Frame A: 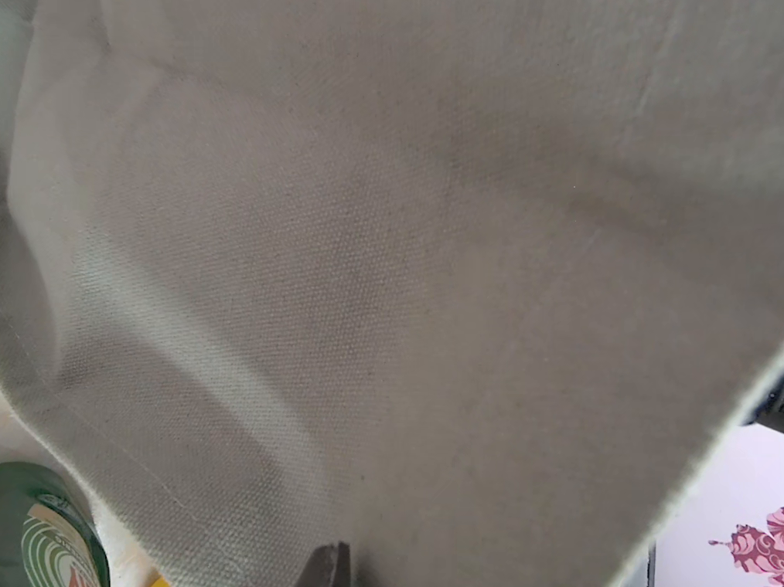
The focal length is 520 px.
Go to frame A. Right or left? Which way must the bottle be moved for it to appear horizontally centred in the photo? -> Right
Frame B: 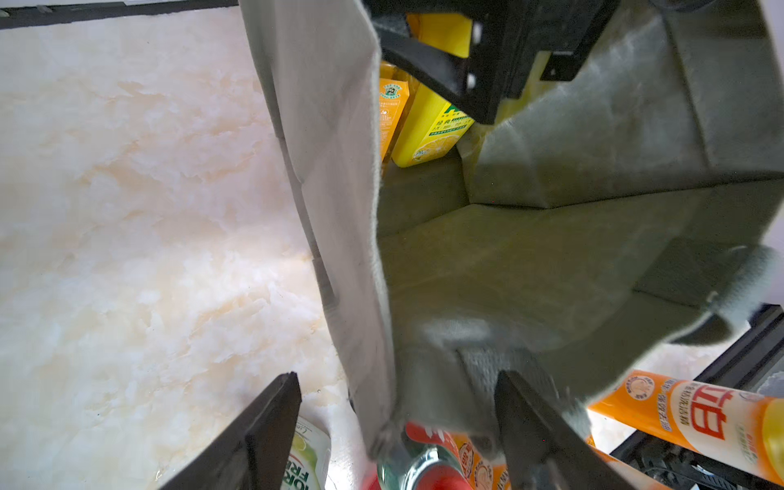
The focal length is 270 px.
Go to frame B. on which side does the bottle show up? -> Right
